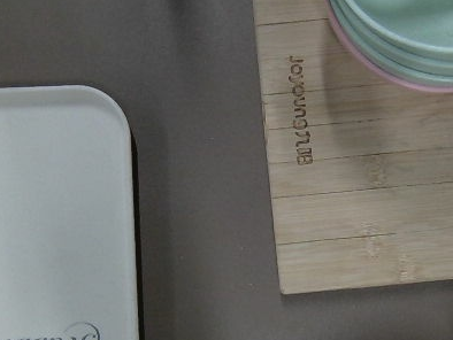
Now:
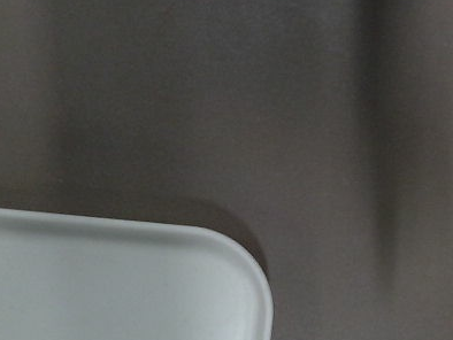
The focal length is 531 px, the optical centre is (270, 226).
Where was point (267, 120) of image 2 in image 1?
[114, 22]
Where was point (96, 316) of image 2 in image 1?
[27, 157]
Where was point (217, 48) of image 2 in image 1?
out of view
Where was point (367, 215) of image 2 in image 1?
[184, 71]
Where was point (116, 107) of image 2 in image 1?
[24, 28]
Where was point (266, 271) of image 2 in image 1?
[127, 115]
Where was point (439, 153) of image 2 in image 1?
[222, 26]
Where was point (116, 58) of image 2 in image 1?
out of view
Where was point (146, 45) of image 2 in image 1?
out of view
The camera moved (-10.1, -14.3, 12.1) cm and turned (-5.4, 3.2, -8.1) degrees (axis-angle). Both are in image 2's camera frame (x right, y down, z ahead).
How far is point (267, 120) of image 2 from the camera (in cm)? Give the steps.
Match in image 1: (114, 22)
Lens distortion: small
With the camera's turn undone = (114, 22) rotated by (5.4, -3.2, 8.1) degrees = (110, -66)
Parallax in y = -66 - 120 = -186 px
Pixels from centre = -66 - 226 = -292 px
Depth = (focal length × move down - pixels from centre × move ahead) / parallax = (531 × (-14.3) - (-292) × 12.1) / (-186) = (-7593.3 - (-3533.2)) / (-186) = -4060.1 / (-186) = 21.8 cm
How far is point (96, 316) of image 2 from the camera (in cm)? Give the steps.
Match in image 1: (27, 157)
Lens distortion: small
With the camera's turn undone = (27, 157) rotated by (5.4, -3.2, 8.1) degrees = (1, 65)
Parallax in y = 65 - 316 = -251 px
Pixels from centre = 65 - 226 = -161 px
Depth = (focal length × move down - pixels from centre × move ahead) / parallax = (531 × (-14.3) - (-161) × 12.1) / (-251) = (-7593.3 - (-1948.1)) / (-251) = -5645.2 / (-251) = 22.5 cm
